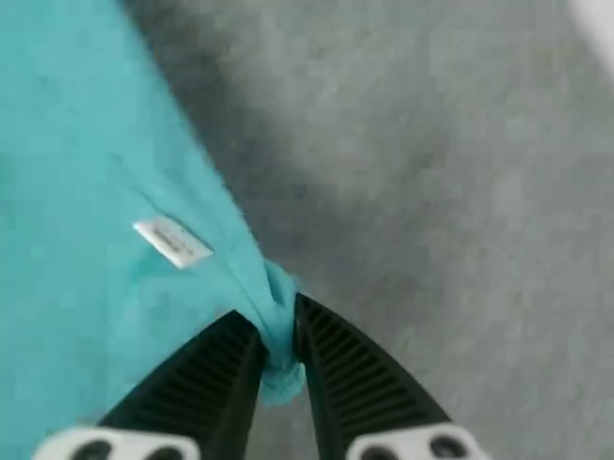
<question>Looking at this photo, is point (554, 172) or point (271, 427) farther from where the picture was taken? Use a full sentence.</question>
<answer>Comparing point (271, 427) and point (554, 172), the more distant object is point (554, 172).</answer>
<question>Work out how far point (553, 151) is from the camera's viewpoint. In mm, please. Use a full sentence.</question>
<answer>Seen from the camera, point (553, 151) lies at a depth of 308 mm.</answer>
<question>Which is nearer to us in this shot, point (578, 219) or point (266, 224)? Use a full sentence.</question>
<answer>Between point (266, 224) and point (578, 219), the nearer to the camera turns out to be point (266, 224).</answer>
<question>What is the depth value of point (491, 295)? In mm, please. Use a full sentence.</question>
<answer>Point (491, 295) is at a depth of 300 mm.</answer>
